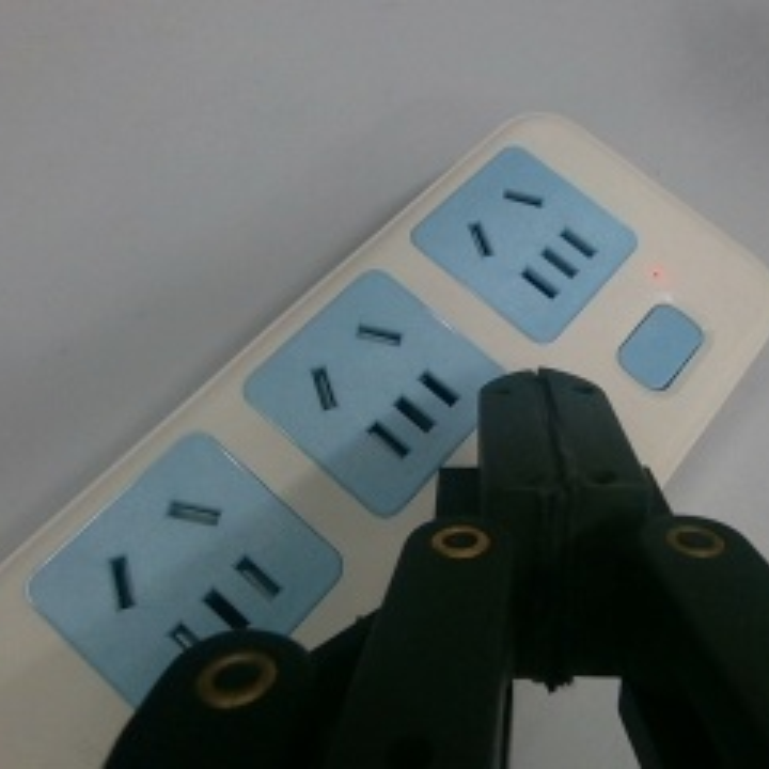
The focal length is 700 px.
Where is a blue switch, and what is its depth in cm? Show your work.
Location: (661, 347)
Edge pixels: (636, 327), (683, 365)
Span in pixels = sqrt((683 - 636)**2 + (365 - 327)**2) = 60 px
Physical span ~ 1.1 cm
Distance = focal length * physical span / span in pixels = 700 * 1.1 / 60 = 12.8 cm
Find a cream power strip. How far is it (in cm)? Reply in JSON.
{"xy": [338, 434], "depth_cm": 11.5}
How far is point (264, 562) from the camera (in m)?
0.106
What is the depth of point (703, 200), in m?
0.184
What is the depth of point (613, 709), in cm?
13.4
